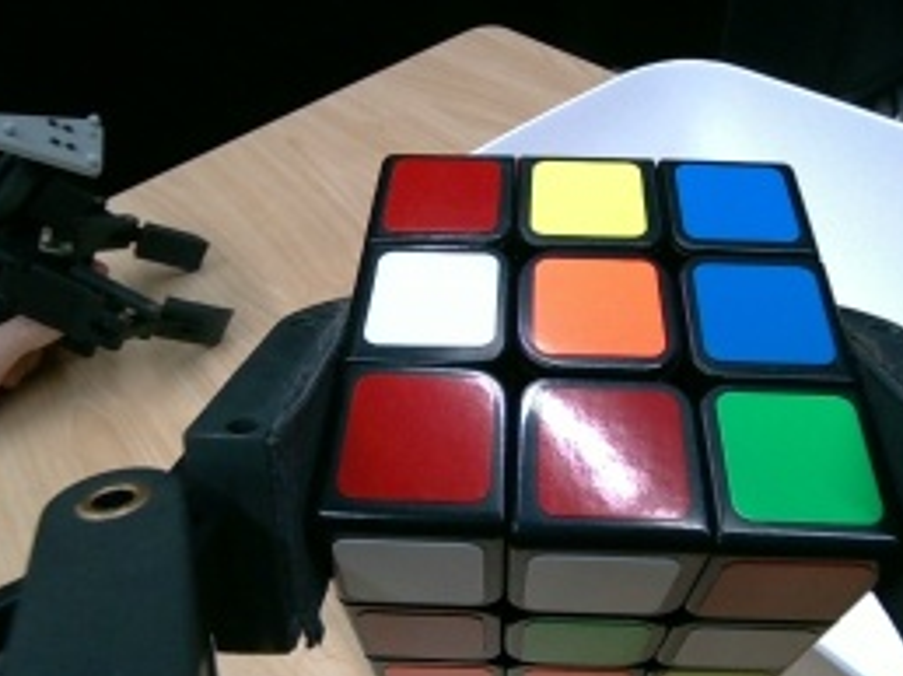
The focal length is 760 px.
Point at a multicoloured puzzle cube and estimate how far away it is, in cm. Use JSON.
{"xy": [607, 513], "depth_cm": 7.4}
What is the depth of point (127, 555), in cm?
5.9
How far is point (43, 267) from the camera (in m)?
0.37
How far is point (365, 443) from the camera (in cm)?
7.8
